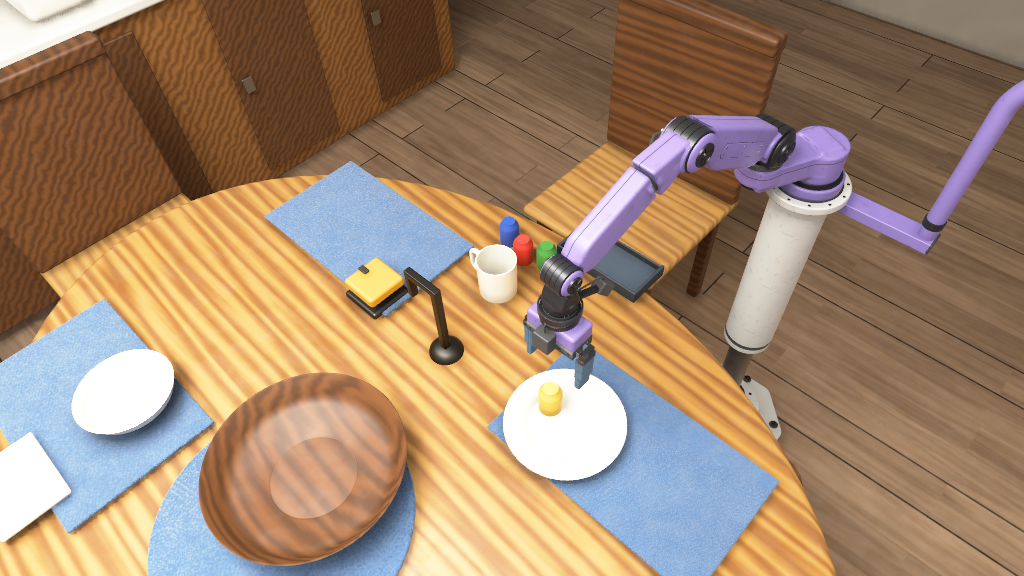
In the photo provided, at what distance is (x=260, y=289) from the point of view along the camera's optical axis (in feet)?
4.88

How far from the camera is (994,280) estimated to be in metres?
2.42

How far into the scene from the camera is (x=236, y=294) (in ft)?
4.86

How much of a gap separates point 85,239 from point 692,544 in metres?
1.89

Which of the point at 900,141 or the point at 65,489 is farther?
the point at 900,141

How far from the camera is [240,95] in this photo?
8.408ft

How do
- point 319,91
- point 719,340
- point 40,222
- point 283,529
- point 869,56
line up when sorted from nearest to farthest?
1. point 283,529
2. point 40,222
3. point 719,340
4. point 319,91
5. point 869,56

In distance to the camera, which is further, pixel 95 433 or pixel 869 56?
pixel 869 56

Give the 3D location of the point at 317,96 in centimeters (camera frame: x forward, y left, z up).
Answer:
(282.1, 79.4, 78.2)

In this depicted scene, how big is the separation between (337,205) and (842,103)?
246.7 centimetres

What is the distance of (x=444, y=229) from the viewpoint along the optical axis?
1564mm

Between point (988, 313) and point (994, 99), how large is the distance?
1.29m

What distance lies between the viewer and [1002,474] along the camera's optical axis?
1981 millimetres

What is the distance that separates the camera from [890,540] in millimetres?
1876

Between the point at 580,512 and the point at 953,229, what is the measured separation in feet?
7.16

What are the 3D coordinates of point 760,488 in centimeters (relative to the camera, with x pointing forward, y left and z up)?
(115.5, -41.5, -33.5)

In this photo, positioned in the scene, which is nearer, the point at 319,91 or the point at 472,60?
the point at 319,91

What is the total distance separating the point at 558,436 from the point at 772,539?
1.255 feet

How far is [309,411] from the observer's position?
125.6 cm

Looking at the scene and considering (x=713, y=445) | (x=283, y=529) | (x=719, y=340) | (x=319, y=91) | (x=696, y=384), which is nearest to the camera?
(x=283, y=529)

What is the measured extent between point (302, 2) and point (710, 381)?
2092 millimetres

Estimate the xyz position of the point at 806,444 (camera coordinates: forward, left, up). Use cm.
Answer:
(206.2, -87.8, -46.7)

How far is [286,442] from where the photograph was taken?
1229 mm
